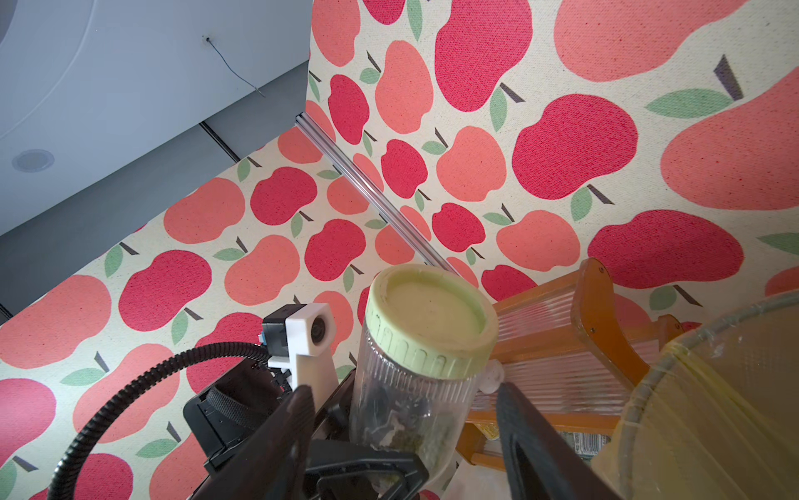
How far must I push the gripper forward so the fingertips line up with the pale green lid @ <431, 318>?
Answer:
60 millimeters
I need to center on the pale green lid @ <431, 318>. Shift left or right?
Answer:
Right
